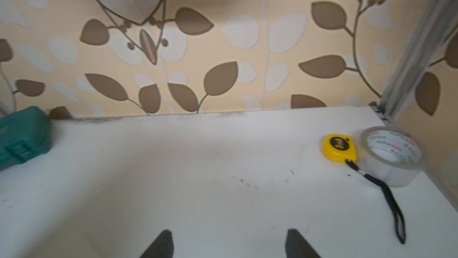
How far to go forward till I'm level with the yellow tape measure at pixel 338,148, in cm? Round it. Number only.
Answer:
23
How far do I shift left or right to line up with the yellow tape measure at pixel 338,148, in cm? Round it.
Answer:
right by 20
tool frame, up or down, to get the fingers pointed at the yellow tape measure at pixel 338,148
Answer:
down
